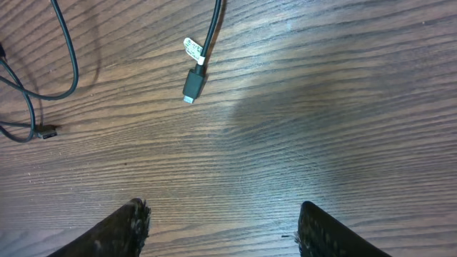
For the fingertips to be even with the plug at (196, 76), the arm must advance 0.099 meters.
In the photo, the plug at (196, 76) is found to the left of the gripper.
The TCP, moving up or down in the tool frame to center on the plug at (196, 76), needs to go 0.035 meters up.
